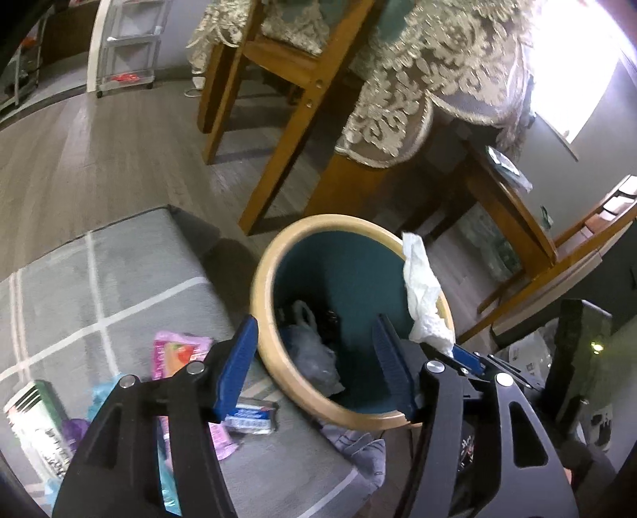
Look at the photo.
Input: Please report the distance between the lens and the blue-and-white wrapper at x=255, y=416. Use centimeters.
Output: 16.5
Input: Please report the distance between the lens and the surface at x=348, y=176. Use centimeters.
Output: 37.1
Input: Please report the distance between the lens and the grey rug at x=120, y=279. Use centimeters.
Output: 18.3
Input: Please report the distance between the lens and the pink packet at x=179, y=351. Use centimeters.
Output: 16.0
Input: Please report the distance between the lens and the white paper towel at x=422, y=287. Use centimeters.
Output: 21.1
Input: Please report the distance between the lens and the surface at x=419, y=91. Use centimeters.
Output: 23.3
